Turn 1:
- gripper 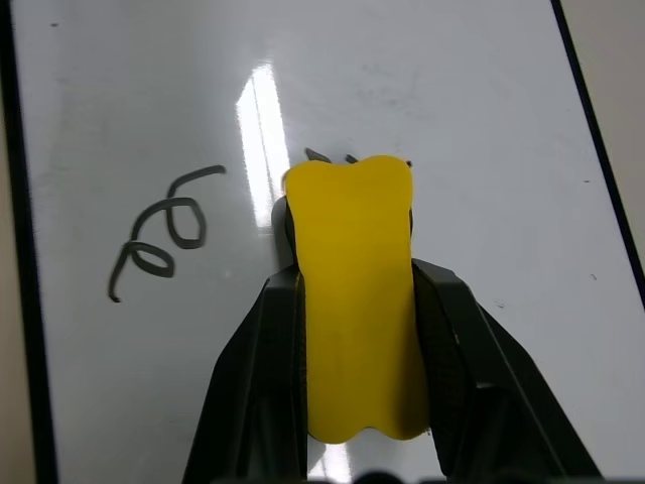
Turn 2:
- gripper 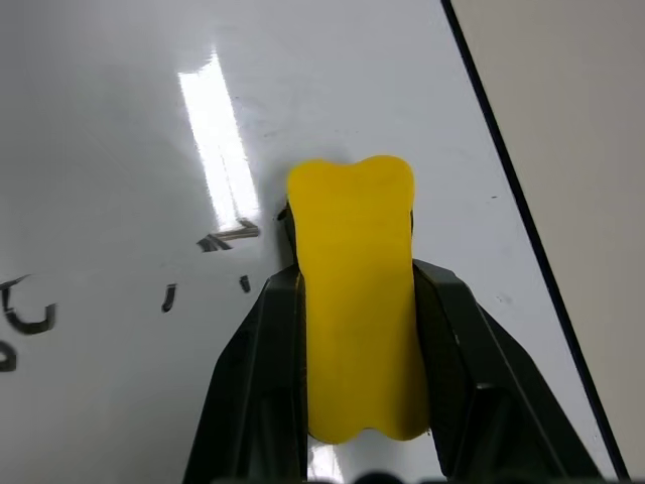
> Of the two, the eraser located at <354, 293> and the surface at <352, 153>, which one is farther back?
The surface at <352, 153>.
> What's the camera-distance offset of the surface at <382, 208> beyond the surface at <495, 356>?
2.9 cm.
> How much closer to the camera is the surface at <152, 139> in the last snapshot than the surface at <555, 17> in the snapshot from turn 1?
4.5 cm.
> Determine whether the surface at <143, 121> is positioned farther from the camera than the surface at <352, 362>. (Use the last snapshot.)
Yep.
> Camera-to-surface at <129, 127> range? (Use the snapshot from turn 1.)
10.6 cm.
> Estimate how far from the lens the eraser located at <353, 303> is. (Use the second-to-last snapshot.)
8.7 cm.
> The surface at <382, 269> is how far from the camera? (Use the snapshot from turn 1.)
8.9 cm.
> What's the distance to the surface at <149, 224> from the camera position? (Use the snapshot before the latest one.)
10.4 cm.
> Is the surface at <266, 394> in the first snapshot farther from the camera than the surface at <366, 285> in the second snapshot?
Nope.
